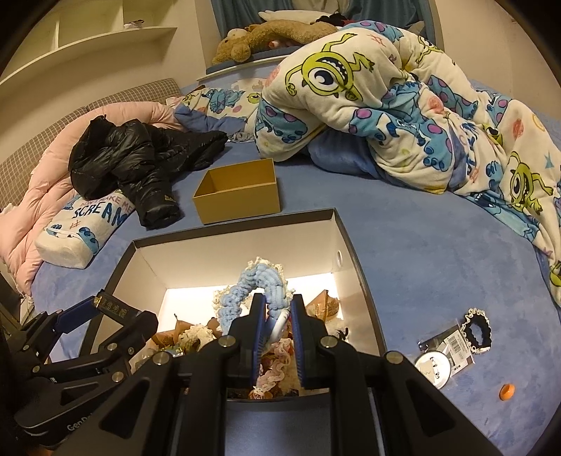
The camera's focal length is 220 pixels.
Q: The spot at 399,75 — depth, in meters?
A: approximately 0.384 metres
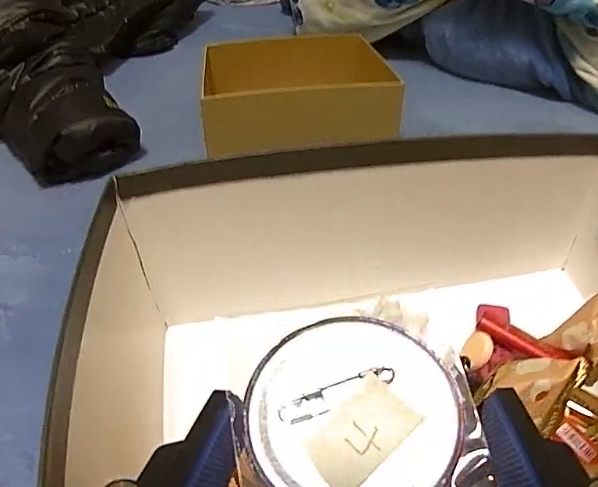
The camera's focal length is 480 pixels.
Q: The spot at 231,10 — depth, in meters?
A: approximately 0.989 metres
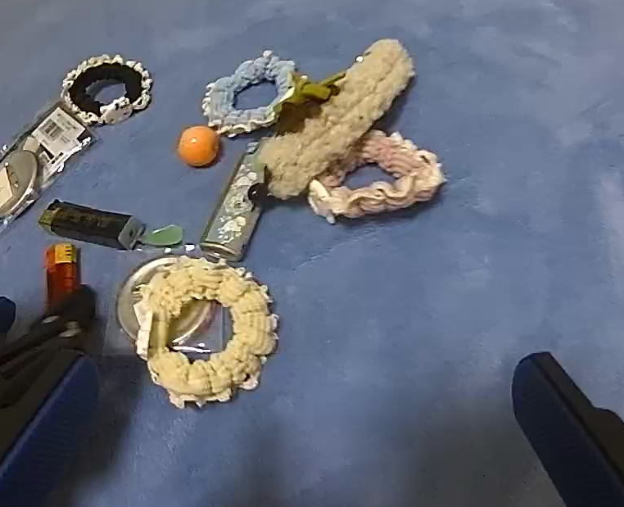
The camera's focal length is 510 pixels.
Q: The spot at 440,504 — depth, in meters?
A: approximately 0.179 metres
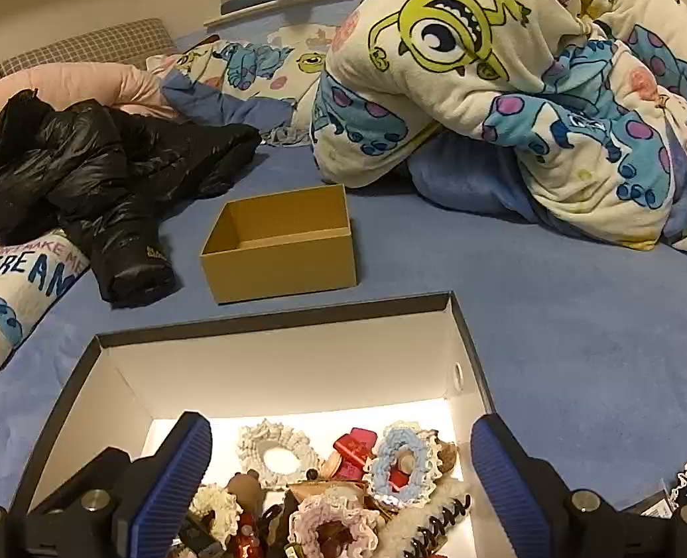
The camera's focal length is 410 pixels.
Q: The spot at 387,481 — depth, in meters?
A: approximately 0.266 metres
